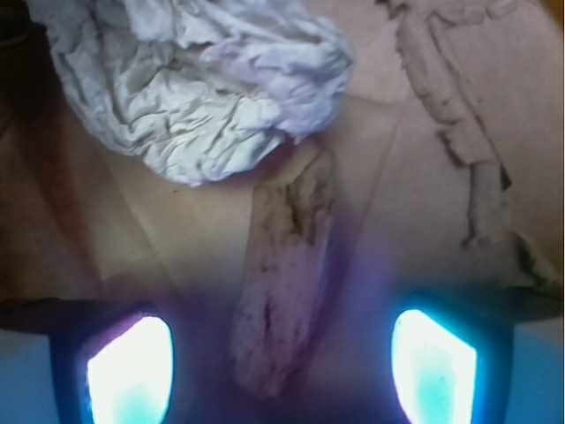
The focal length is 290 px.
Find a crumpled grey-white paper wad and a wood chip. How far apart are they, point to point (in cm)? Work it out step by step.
Crumpled grey-white paper wad: pixel (193, 79), depth: about 5.6 cm
Wood chip: pixel (288, 275), depth: about 7.0 cm
Gap in the image plane: about 4.5 cm
Depth gap = 7.0 - 5.6 = 1.4 cm
Straight-line distance = sqrt(gap in the image plane^2 + depth gap^2) = sqrt(4.5^2 + 1.4^2) = 4.7 cm
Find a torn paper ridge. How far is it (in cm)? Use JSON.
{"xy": [477, 177], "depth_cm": 6.9}
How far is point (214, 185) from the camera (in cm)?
8.2
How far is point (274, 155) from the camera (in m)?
0.08
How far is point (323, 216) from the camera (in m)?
0.07
